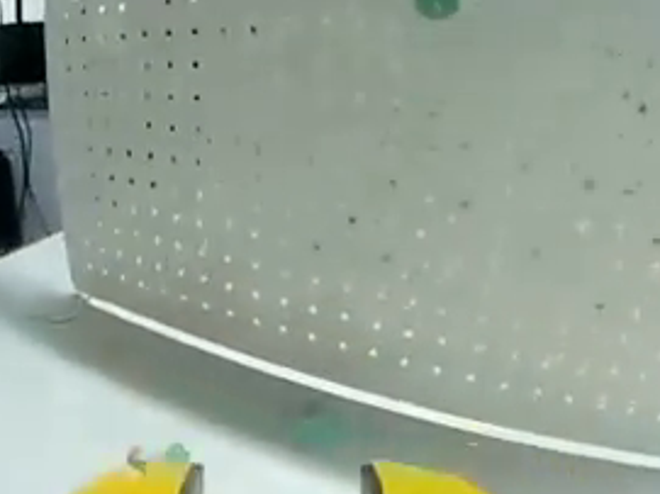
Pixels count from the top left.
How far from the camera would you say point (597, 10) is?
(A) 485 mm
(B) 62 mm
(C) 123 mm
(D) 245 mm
D

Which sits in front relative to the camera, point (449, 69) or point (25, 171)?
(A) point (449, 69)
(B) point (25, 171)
A

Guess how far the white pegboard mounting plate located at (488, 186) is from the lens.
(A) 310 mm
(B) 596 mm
A

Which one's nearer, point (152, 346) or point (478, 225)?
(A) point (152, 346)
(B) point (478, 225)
B

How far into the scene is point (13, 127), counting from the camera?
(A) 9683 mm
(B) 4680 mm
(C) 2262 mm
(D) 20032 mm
C

